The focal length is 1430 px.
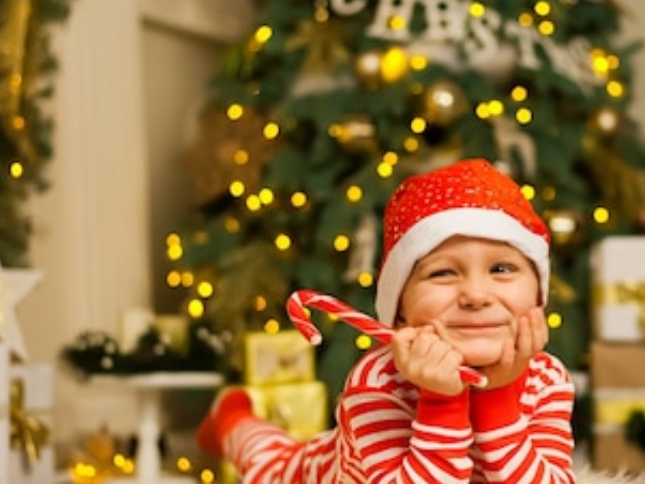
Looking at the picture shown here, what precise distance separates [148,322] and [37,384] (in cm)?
42

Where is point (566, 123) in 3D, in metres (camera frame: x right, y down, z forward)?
(0.66, -0.32, 3.85)

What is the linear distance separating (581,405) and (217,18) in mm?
1714

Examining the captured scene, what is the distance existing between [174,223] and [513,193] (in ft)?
7.60

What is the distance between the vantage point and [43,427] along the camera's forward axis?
334cm

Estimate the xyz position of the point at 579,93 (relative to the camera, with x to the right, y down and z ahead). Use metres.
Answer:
(0.68, -0.40, 3.77)

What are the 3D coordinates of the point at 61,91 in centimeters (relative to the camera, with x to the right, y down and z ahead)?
(-68, -39, 382)

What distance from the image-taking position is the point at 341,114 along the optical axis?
3633 mm

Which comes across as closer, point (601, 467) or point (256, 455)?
point (256, 455)

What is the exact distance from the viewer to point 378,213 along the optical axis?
3.68 meters

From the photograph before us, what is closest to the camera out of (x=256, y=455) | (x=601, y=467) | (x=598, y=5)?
(x=256, y=455)

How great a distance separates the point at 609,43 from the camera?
4.22m

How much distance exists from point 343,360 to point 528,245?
1603 mm

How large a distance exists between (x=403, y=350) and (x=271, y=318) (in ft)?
6.21

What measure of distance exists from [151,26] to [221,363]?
115 cm

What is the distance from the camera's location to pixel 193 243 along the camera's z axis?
12.6ft

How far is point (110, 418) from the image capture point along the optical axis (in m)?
3.84

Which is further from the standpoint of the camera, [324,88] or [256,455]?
[324,88]

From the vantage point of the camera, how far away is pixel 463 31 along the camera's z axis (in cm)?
366

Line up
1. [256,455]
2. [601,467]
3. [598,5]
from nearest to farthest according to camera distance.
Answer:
[256,455]
[601,467]
[598,5]

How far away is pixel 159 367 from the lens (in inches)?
142

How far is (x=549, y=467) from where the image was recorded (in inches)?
78.6

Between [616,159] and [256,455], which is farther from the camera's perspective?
[616,159]
